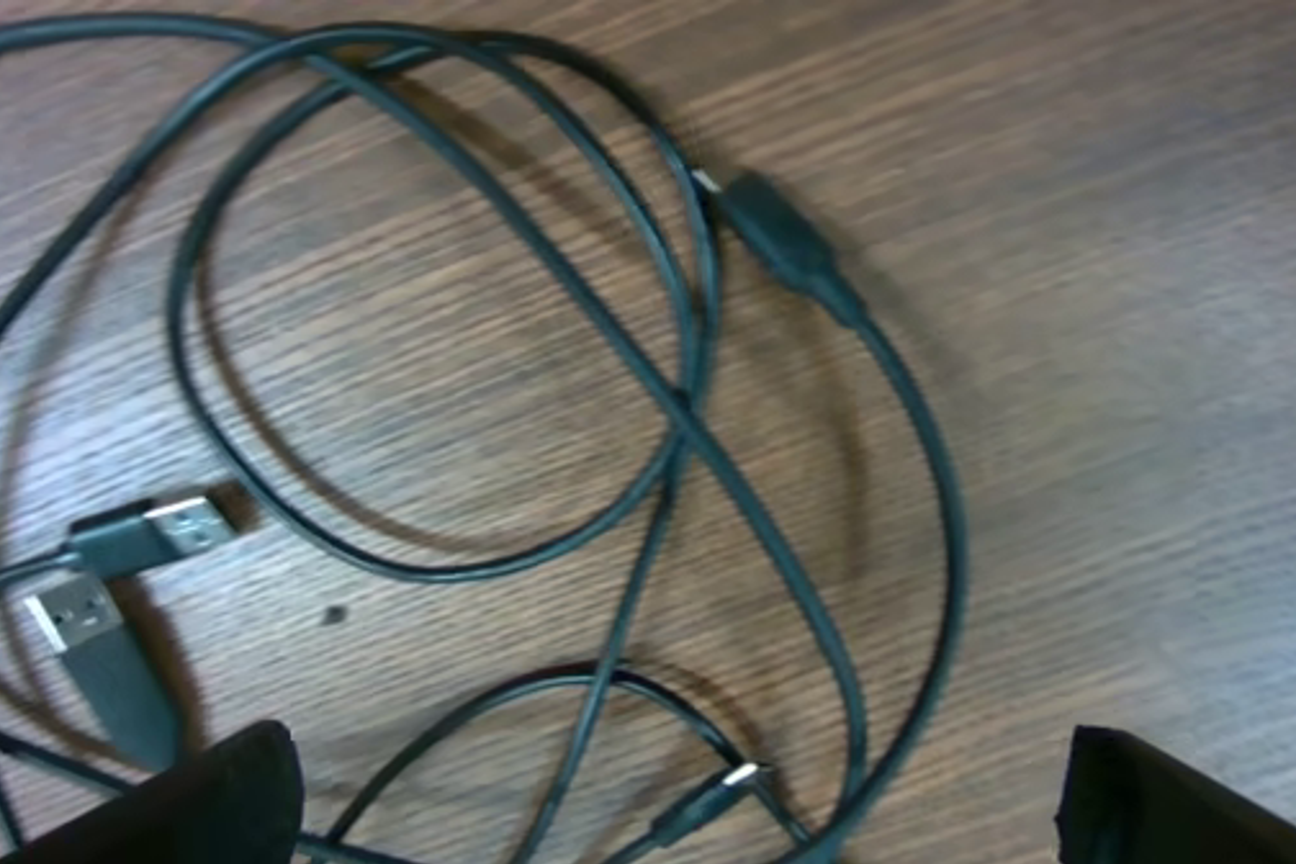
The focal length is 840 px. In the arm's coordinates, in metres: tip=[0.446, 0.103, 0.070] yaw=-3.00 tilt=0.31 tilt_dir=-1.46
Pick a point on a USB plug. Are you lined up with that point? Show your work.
USB plug: pixel (140, 538)
Where the gripper would land: (692, 584)
Gap right in the image ≈ -0.112 m
Gap up in the image ≈ 0.011 m
Image right, in the arm's axes = (cos(yaw), sin(yaw)) = (cos(-3.00), sin(-3.00)) = (-0.990, -0.141)
Image up, in the arm's axes = (-sin(yaw), cos(yaw)) = (0.141, -0.990)
Move = gap right × image right + gap up × image up = -0.112 × (-0.990, -0.141) + 0.011 × (0.141, -0.990) = (0.112, 0.005) m
New position = tip + move = (0.446, 0.103) + (0.112, 0.005) = (0.558, 0.108) m
Distance to move = √(0.112² + 0.005²) = 0.112 m
Lined up (within 0.02 m)? 0.112 ≥ 0.02, so no
